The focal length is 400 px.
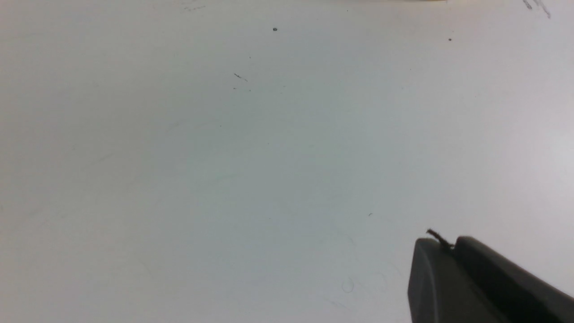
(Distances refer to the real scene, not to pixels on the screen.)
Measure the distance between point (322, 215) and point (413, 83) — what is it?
0.160 m

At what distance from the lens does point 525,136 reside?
1.295 ft

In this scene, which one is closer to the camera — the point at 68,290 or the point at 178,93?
the point at 68,290

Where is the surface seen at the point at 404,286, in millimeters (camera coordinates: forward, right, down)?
(352, 99, 104)

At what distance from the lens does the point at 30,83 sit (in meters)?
0.374

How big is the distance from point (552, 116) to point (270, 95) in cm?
28.0

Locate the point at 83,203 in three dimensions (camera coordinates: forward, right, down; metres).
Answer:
(0.352, -0.178, 0.032)

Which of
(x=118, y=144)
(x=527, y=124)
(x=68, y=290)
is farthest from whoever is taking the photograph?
(x=527, y=124)

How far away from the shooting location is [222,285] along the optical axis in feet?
1.122

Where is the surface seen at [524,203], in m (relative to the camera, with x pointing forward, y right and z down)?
(0.378, 0.218, 0.034)

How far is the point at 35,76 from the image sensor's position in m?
0.376

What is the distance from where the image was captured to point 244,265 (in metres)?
0.347

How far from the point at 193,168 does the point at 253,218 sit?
0.232 ft

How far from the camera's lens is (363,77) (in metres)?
0.397

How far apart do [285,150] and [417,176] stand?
0.409 feet

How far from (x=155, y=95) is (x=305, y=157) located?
15.1cm

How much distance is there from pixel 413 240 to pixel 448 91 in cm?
15.2

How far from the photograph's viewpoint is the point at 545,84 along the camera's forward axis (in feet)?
1.348

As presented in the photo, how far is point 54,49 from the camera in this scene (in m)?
0.383

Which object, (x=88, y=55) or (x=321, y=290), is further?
(x=88, y=55)

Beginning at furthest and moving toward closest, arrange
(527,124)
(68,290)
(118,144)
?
(527,124) → (118,144) → (68,290)

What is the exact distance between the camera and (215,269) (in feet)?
1.132
